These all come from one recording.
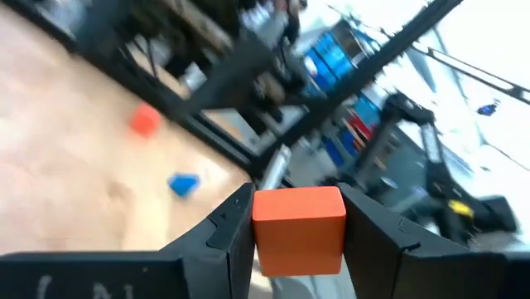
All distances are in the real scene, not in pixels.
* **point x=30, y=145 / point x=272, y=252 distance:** 11 inches
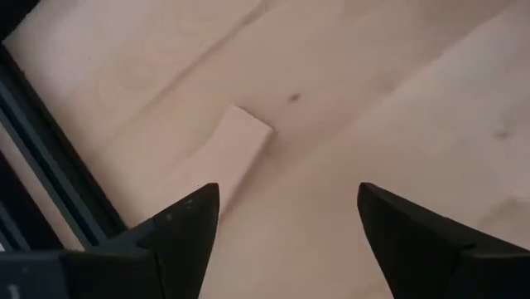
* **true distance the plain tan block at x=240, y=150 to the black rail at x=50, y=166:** 5 inches
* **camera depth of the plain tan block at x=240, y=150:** 7 inches
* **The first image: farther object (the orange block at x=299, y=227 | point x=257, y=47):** point x=257, y=47
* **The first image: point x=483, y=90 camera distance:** 146 inches
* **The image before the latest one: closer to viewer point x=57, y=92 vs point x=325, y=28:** point x=57, y=92
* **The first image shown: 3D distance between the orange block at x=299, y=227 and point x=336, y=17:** 180 inches
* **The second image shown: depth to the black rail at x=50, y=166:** 7 inches
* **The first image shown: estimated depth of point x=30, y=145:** 10 inches
